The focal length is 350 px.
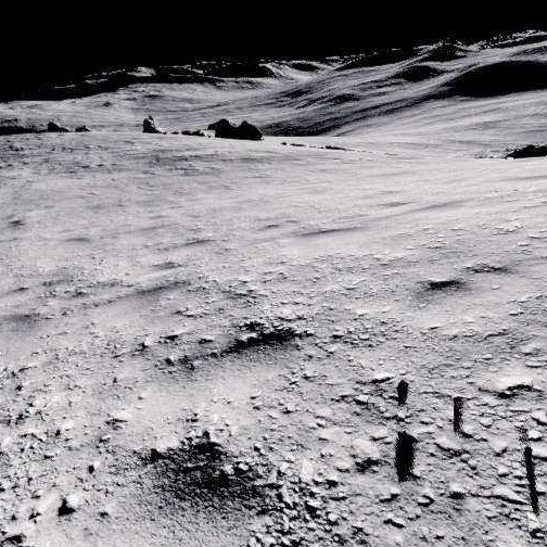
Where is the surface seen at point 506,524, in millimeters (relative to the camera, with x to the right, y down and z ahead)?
(724, 782, 1004)

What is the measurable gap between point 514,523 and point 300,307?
1924 mm

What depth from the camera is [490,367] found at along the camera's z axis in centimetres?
164

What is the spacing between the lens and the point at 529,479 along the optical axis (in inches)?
43.7

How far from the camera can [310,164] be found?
16.4 meters

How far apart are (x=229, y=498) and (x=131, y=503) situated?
0.45 m

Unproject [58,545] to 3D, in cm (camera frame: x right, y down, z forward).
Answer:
(-87, 110, 134)

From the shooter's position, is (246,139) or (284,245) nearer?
(284,245)

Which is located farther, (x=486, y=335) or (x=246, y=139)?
(x=246, y=139)

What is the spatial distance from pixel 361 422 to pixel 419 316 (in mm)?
965

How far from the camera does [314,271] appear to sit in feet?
11.3

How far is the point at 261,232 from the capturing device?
6150 millimetres

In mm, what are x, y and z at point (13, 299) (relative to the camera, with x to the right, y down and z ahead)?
(-3766, 389, 5123)

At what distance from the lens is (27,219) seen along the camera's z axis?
1116 cm

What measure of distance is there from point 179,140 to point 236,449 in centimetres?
3369

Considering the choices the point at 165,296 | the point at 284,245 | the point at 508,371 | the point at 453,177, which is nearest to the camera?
the point at 508,371

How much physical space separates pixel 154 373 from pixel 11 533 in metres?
1.08

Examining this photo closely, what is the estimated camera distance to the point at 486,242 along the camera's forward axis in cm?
303

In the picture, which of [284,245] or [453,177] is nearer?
[284,245]

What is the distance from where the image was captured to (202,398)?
1.99m

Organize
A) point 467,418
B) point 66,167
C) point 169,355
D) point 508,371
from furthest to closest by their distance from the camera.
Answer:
point 66,167 → point 169,355 → point 508,371 → point 467,418

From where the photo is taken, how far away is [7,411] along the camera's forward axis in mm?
2375

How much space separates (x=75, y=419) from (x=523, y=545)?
90.6 inches
